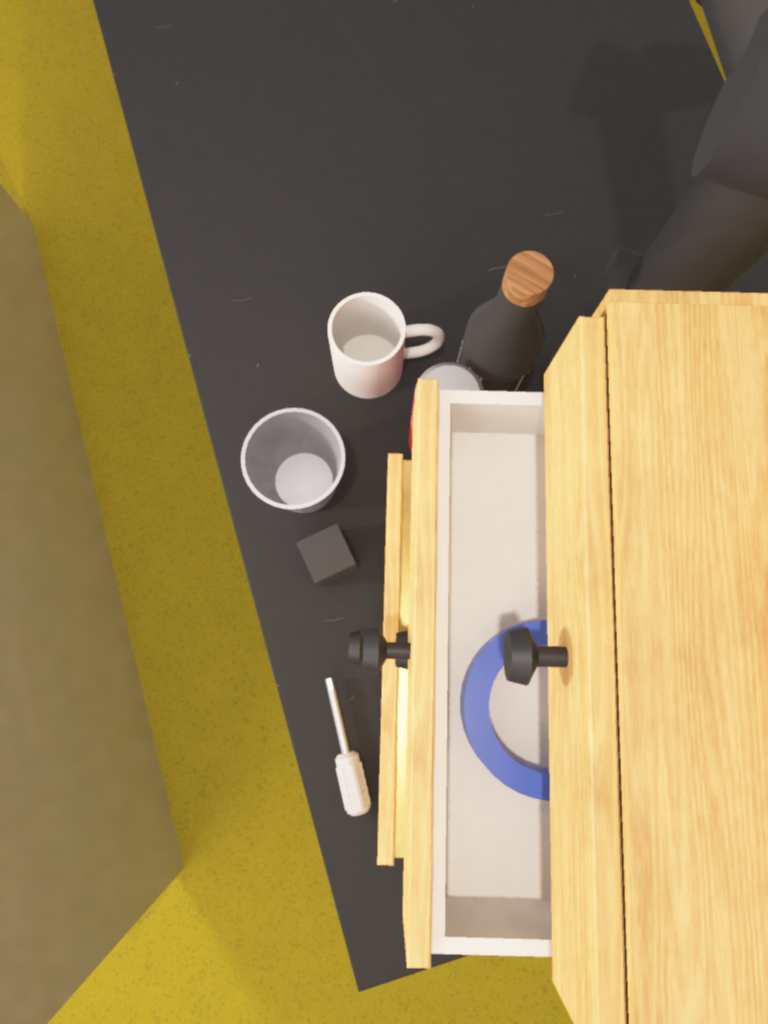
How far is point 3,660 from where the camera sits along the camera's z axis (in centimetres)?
88.2

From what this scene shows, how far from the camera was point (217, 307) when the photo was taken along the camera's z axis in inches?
27.50

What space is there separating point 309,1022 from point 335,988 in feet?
0.226

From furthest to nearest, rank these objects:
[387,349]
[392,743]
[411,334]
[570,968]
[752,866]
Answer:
[387,349] > [411,334] > [392,743] > [570,968] > [752,866]

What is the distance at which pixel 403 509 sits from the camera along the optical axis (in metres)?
0.593

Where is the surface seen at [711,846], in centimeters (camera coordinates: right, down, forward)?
(13.1, 13.3, 28.6)

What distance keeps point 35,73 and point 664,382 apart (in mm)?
1777

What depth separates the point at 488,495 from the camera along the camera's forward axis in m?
0.483

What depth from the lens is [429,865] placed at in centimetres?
37.2

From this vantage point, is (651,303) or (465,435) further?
(465,435)

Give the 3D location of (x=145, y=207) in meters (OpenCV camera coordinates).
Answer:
(-0.502, -0.641, 1.513)

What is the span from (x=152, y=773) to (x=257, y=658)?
26.5 centimetres

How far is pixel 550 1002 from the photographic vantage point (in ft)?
4.079

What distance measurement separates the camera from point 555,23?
75.8 cm

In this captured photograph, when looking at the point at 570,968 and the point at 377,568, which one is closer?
the point at 570,968

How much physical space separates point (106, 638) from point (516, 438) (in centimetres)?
97.5

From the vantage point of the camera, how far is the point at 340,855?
60.9 cm

